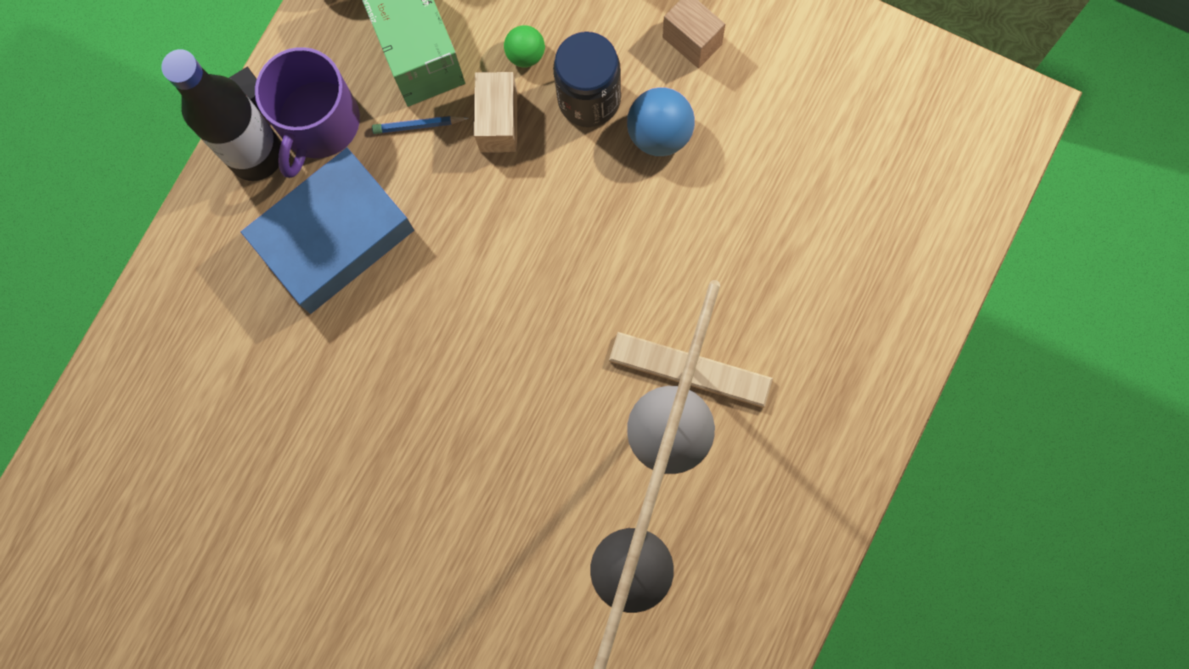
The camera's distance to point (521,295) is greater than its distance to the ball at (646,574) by 1 ft.
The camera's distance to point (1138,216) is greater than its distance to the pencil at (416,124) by 3 ft.
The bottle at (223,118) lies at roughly 4 ft from the camera.
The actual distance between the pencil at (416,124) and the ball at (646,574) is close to 2 ft.
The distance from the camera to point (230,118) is 4 ft.
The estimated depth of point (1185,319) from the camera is 7 ft.
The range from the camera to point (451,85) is 4 ft.
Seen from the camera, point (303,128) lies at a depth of 4 ft.
